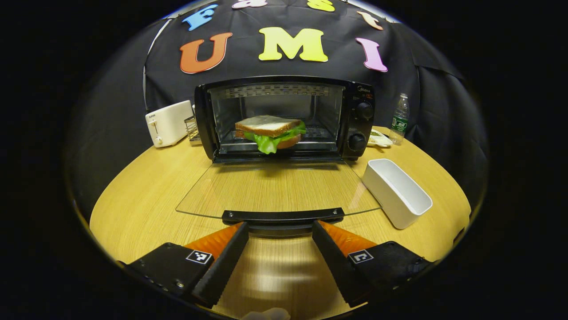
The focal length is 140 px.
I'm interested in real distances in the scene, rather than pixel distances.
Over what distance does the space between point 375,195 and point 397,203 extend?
55 mm

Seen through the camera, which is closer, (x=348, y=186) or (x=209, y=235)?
(x=209, y=235)

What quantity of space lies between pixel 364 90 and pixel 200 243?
1.053 feet

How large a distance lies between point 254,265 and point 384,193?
20.4cm

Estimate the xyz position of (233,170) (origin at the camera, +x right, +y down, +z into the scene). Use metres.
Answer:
(-0.097, 0.015, 0.269)

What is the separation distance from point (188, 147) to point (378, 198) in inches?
19.41

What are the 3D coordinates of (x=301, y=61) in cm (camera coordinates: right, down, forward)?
(8.8, -51.8, 47.2)

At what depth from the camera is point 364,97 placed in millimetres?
192

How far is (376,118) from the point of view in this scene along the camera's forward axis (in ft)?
2.013

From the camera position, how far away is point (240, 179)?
243 millimetres

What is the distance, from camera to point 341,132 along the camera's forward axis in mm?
243

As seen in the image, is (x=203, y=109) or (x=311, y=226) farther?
(x=203, y=109)

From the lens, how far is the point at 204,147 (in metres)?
0.250

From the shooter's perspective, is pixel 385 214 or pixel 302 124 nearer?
pixel 385 214

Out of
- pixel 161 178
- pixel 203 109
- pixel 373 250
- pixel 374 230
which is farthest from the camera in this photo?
pixel 161 178

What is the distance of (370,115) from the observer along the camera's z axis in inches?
8.09

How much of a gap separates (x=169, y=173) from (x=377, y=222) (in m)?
0.418

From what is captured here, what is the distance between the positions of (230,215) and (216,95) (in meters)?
0.229

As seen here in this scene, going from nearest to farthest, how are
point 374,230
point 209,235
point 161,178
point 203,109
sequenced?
1. point 209,235
2. point 374,230
3. point 203,109
4. point 161,178

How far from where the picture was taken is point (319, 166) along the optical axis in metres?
0.276

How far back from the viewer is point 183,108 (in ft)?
1.311

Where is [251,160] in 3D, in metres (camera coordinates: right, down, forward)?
(-0.059, -0.006, 0.265)

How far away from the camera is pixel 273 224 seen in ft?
0.474
